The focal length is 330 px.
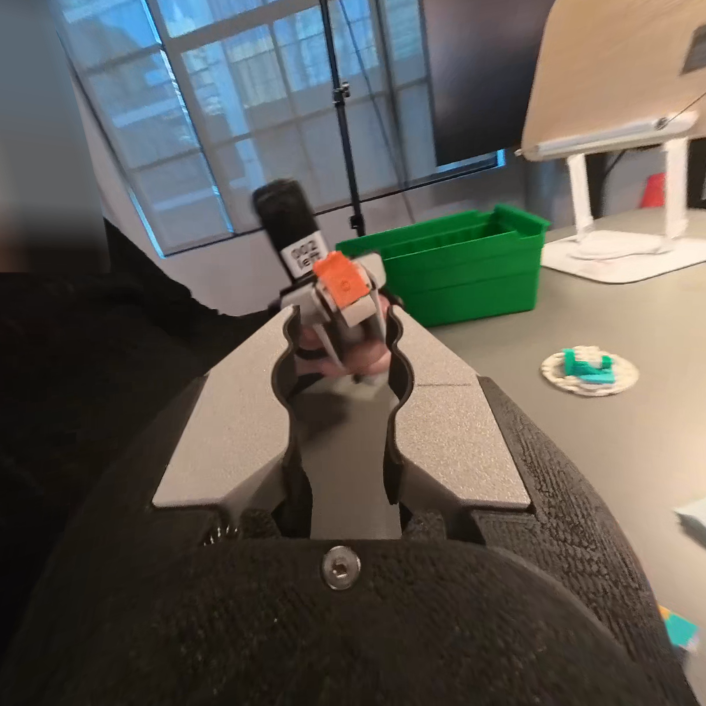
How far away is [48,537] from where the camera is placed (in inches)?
6.10

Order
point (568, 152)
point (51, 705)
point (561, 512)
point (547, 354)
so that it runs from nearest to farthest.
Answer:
point (51, 705) → point (561, 512) → point (547, 354) → point (568, 152)

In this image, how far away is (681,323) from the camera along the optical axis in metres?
0.319

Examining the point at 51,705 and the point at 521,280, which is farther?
the point at 521,280

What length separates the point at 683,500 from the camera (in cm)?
18.6

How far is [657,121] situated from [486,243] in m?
0.217

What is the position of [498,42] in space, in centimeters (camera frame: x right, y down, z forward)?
(50.8, -109.2, 111.8)

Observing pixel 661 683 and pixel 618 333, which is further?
pixel 618 333

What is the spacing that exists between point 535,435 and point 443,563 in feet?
0.132

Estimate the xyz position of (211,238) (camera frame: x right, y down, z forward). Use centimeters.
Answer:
(-126.2, -103.8, 286.6)

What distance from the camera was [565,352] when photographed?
294 mm

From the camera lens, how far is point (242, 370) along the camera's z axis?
0.313ft

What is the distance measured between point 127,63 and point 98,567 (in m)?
3.512

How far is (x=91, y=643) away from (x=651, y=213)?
2.907 feet

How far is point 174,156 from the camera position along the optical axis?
2.571 meters

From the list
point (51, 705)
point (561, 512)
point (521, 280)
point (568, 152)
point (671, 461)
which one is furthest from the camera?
point (568, 152)

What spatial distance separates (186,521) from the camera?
0.200 feet

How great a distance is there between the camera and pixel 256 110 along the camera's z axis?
242.3 cm

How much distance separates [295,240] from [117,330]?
0.159 metres

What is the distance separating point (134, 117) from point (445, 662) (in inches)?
137.82

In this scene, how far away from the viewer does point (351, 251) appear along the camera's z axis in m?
0.576

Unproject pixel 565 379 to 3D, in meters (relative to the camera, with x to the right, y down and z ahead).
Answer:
(0.175, 0.020, 0.281)

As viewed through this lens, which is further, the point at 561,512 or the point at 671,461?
the point at 671,461
